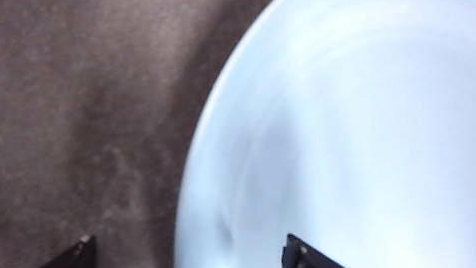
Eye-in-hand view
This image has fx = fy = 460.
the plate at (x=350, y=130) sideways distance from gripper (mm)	58 to the right
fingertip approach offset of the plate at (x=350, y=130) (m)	0.043
